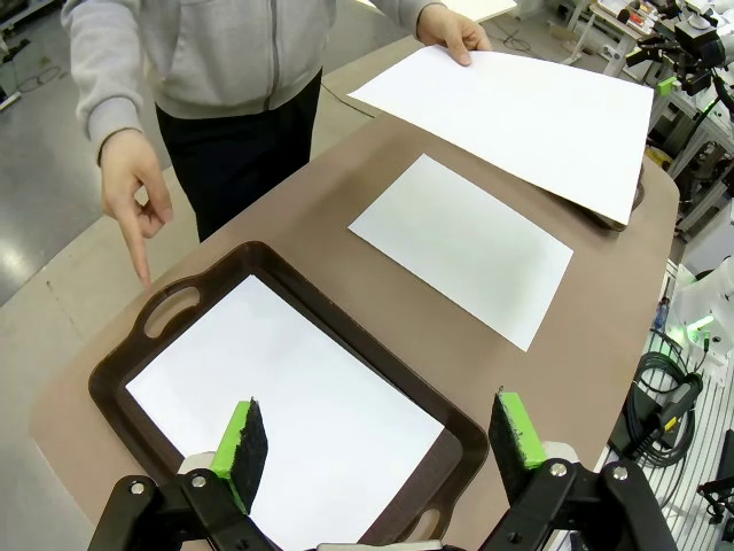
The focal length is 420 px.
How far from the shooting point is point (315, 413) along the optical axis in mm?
439

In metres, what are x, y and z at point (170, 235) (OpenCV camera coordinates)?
(-0.798, -0.167, 1.570)

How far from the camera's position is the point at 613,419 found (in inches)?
18.86

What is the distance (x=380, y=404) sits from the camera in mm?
453

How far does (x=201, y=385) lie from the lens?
0.434 m

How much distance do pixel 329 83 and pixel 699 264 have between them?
89.35 inches

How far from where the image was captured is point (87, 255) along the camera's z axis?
145.4 centimetres

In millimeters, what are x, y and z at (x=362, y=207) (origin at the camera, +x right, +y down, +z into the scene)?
(-2, -100, 593)

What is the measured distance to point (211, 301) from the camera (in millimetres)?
486

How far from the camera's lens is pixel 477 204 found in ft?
2.063

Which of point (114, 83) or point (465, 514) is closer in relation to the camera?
point (114, 83)

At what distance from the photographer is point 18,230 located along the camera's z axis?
1.449 m

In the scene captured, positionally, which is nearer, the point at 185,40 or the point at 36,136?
the point at 185,40

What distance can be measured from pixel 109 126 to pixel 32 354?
4.631ft

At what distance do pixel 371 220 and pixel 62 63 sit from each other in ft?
10.205

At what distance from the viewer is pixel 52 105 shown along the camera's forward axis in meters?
1.906

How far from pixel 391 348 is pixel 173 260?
1297 mm

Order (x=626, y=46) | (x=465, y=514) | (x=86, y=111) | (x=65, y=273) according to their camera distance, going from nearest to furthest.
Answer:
(x=86, y=111) → (x=465, y=514) → (x=65, y=273) → (x=626, y=46)

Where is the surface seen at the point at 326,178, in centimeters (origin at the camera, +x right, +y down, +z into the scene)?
(-5.7, -14.8, 61.1)

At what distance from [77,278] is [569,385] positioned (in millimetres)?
1702

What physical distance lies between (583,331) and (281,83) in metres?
0.593

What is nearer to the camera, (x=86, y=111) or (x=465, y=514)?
(x=86, y=111)

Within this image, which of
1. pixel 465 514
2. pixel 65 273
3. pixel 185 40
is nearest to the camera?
pixel 465 514
